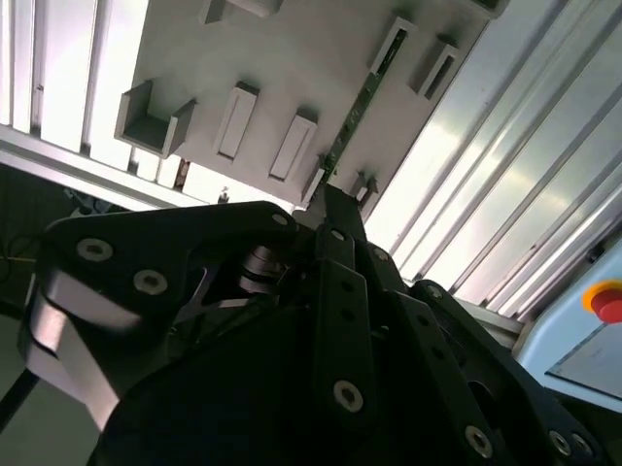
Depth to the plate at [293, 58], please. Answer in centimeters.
Depth: 26.6cm.

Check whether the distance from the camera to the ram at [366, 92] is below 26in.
yes

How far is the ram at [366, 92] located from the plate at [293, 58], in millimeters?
The distance is about 57mm.

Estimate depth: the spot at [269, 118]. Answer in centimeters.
The spot at [269, 118] sits about 28.9cm away.

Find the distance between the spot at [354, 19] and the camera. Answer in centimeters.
The depth is 25.3cm.

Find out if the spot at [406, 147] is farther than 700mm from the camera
no

